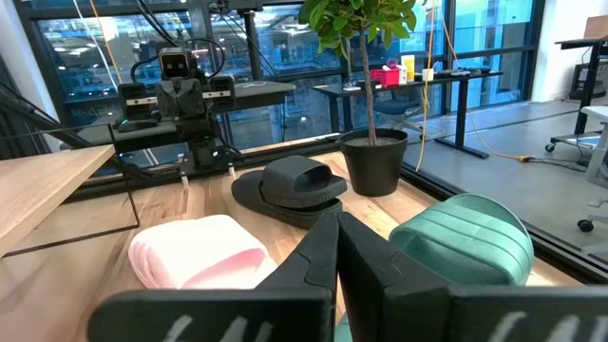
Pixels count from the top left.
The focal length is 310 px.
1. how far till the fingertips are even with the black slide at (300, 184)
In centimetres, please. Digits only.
32.8
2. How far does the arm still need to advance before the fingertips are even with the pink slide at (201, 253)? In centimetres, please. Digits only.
14.3
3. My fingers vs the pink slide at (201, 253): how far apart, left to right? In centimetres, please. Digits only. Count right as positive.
-11.1
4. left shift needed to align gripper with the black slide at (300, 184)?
yes
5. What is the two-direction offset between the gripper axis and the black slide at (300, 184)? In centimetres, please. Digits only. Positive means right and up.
(-2.6, -12.3)
